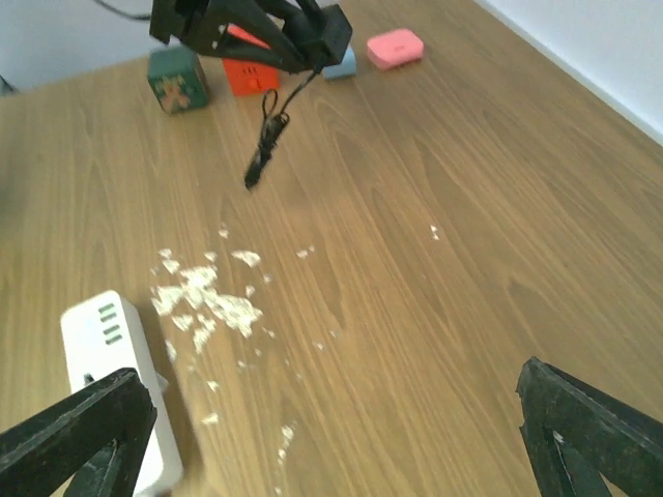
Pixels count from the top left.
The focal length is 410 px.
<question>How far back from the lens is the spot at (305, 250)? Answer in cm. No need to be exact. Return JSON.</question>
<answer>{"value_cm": 38}</answer>
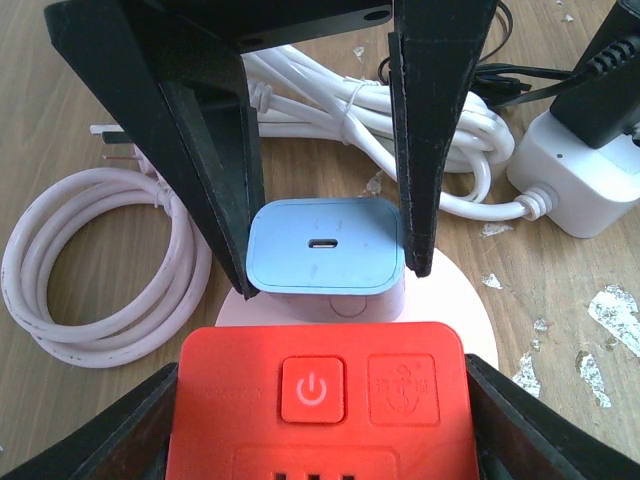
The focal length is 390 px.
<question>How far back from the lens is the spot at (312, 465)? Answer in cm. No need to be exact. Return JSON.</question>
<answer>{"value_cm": 7}</answer>
